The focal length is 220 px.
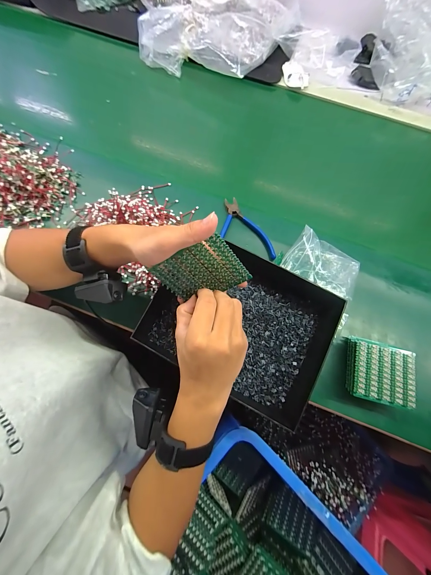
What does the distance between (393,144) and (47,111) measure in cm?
109.0

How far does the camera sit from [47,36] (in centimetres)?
61.8

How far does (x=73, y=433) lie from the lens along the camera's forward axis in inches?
10.14

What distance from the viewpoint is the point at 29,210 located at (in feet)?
1.37

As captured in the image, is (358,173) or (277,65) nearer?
(277,65)

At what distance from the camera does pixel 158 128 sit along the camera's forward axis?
0.63 meters

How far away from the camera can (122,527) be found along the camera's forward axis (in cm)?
22.9

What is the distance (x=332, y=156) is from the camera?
0.66 metres

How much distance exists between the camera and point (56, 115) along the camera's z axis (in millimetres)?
781

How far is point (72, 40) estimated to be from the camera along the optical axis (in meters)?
0.62

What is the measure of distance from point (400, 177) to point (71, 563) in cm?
98.5

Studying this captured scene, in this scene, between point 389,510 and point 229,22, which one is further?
point 389,510

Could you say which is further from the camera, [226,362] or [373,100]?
[373,100]

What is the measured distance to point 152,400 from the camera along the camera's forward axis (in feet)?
0.85

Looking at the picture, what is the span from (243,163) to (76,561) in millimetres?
832

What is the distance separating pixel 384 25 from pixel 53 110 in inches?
40.05

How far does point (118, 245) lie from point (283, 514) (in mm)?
604

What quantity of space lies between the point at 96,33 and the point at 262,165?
57.1cm

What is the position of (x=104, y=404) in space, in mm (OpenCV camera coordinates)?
(-176, 185, 355)

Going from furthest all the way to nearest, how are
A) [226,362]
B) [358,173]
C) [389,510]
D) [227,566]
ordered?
[389,510]
[358,173]
[227,566]
[226,362]

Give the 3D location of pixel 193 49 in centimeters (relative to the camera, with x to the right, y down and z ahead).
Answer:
(-5.0, -55.1, 51.8)

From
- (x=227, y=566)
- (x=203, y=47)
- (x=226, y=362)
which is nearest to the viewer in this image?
(x=226, y=362)

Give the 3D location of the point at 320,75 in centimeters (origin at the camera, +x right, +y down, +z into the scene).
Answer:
(27.3, -55.1, 58.3)
